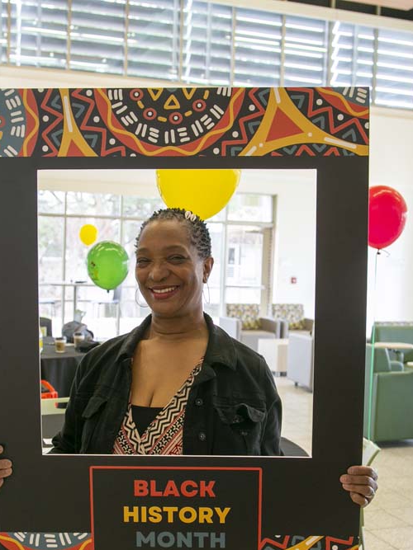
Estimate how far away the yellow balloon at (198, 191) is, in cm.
145.5
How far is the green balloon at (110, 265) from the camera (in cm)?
439.8
